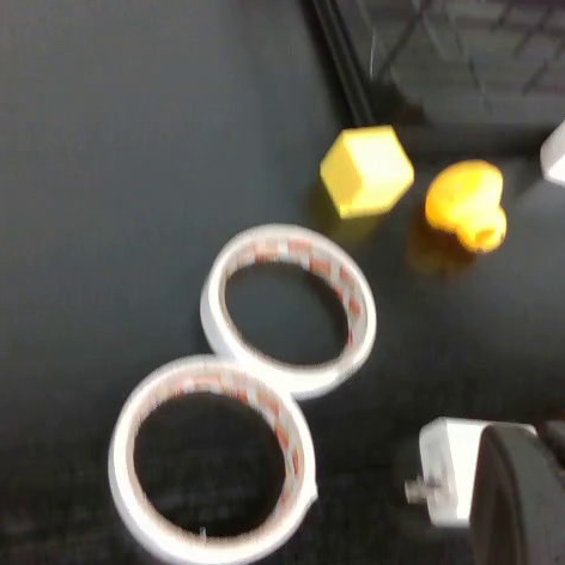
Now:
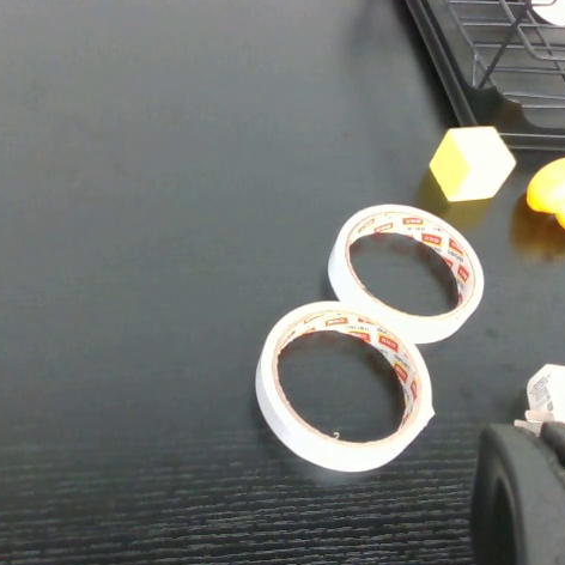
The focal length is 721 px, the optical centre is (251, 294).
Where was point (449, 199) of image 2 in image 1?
[341, 212]
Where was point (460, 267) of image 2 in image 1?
[351, 300]
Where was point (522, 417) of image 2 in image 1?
[414, 481]
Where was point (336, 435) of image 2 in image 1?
[203, 531]
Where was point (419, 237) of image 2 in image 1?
[307, 264]
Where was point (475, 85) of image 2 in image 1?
[373, 75]
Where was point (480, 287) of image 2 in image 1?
[372, 328]
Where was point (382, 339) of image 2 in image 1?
[261, 398]
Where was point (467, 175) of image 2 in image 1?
[361, 187]
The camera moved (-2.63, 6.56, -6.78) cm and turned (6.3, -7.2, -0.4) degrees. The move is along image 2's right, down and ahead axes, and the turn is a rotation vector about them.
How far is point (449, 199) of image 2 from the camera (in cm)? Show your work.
Match in image 1: (341, 212)
Lens distortion: small
Corrected for the turn = (341, 212) rotated by (-6.3, 7.2, 0.4) degrees = (434, 292)
Shift in y = 292 - 199 = 93 px
Pixels from centre = 292 - 294 = -2 px
Depth = (focal length * move down - pixels from centre * move ahead) / shift = (721 * 6.56 - (-2) * (-6.78)) / 93 = (4729.76 - 13.56) / 93 = 4716.2 / 93 = 50.7 cm
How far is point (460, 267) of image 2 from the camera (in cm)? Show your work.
Match in image 1: (351, 300)
Lens distortion: small
Corrected for the turn = (351, 300) rotated by (-6.3, 7.2, 0.4) degrees = (446, 382)
Shift in y = 382 - 267 = 115 px
Pixels from centre = 382 - 294 = 88 px
Depth = (focal length * move down - pixels from centre * move ahead) / shift = (721 * 6.56 - 88 * (-6.78)) / 115 = (4729.76 - (-596.64)) / 115 = 5326.4 / 115 = 46.3 cm
